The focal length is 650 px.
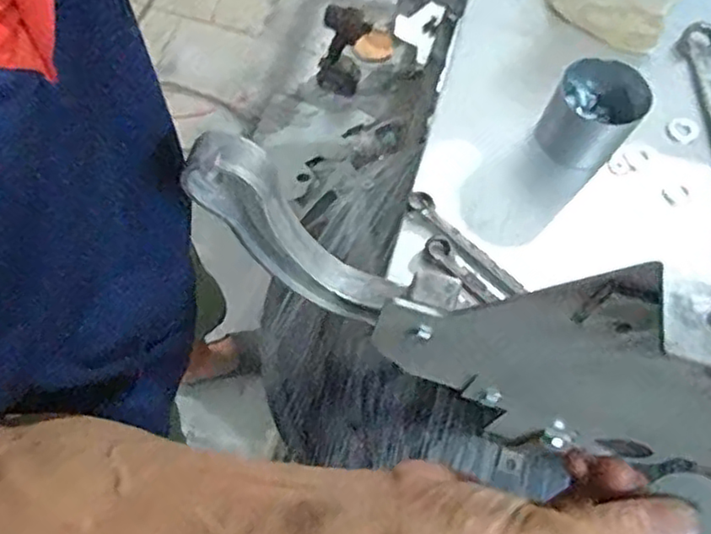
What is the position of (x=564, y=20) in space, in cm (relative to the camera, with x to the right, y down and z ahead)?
(17.6, -20.9, 62.2)

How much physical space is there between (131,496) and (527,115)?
0.427 meters

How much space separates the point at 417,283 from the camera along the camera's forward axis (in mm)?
403

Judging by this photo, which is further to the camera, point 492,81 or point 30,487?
point 492,81

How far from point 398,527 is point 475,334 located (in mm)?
161

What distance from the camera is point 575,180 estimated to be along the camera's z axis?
0.549 meters

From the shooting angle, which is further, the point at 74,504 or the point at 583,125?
the point at 583,125

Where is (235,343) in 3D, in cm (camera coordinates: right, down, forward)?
(-27.2, 17.5, 142.2)

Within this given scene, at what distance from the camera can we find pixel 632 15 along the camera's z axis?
58.7 cm

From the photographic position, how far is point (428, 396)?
81.0cm

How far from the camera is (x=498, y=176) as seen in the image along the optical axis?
0.538m

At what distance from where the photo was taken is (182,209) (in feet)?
1.387

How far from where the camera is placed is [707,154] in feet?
1.856

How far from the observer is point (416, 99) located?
1.876 m

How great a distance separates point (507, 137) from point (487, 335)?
0.226 meters

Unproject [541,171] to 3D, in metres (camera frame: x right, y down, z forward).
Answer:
(0.143, -0.072, 0.552)

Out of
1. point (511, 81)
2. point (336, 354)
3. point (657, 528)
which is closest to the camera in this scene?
point (657, 528)

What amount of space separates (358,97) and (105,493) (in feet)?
5.680

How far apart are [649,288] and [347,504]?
0.519 ft

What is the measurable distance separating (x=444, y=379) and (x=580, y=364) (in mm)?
96

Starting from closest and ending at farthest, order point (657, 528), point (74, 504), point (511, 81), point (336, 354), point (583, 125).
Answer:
point (657, 528) < point (74, 504) < point (583, 125) < point (511, 81) < point (336, 354)

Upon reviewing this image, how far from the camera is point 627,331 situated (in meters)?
0.327

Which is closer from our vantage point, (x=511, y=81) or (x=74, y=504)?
(x=74, y=504)
